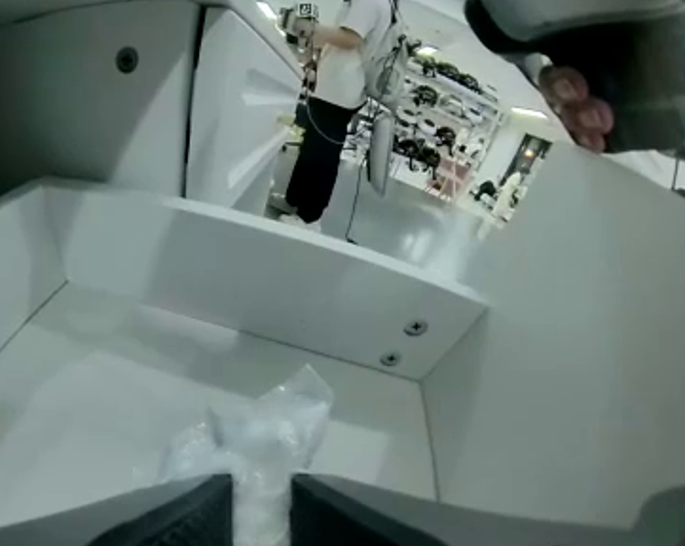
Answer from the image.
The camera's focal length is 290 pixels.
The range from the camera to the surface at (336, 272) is seven inches.
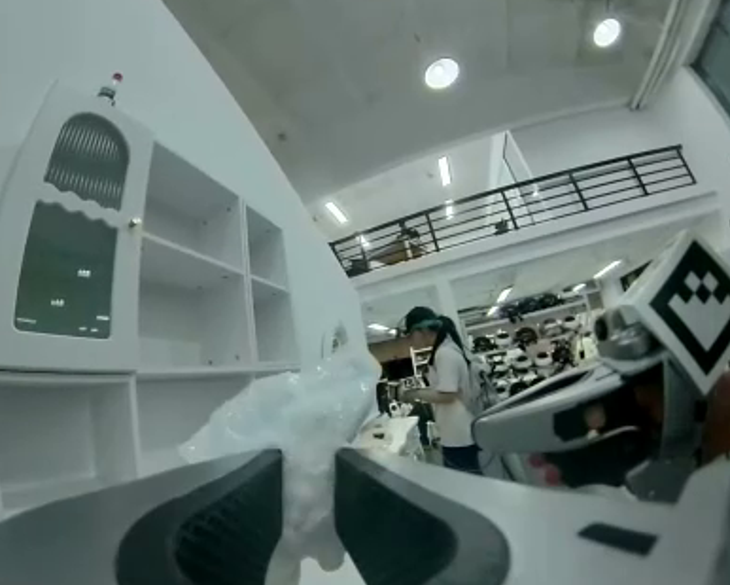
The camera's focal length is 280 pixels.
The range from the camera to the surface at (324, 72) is one hundred sixty-six inches.
